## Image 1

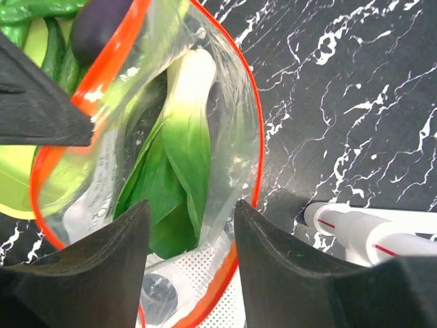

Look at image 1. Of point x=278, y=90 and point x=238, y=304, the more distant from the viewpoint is point x=278, y=90.
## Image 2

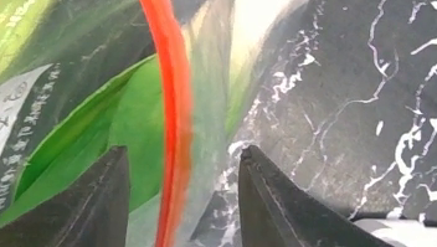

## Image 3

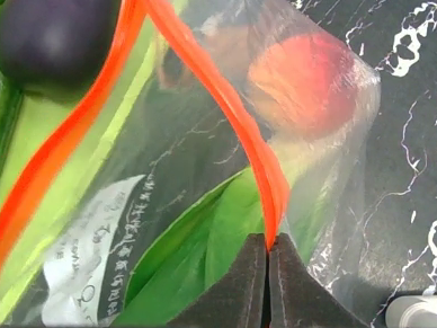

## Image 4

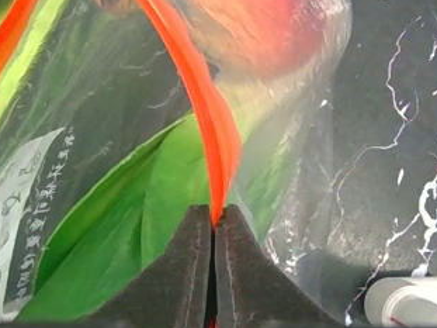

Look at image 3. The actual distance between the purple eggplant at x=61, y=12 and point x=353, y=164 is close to 0.24 m.
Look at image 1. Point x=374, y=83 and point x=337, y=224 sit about 0.22 m from each other.
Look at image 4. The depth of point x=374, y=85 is 0.38 m.
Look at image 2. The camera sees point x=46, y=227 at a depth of 0.09 m.
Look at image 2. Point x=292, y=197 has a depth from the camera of 0.11 m.
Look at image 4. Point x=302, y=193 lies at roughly 0.38 m from the camera.
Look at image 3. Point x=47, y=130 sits 0.40 m from the camera.
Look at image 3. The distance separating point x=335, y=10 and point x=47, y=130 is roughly 0.25 m.
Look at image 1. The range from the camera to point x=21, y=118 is 0.12 m.
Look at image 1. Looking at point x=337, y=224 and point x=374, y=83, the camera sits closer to point x=337, y=224.
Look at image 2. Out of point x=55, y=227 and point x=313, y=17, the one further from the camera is point x=313, y=17.
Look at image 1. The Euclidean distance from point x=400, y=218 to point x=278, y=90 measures 0.21 m.
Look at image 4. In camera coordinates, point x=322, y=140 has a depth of 0.38 m.
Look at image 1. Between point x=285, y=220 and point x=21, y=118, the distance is 0.32 m.
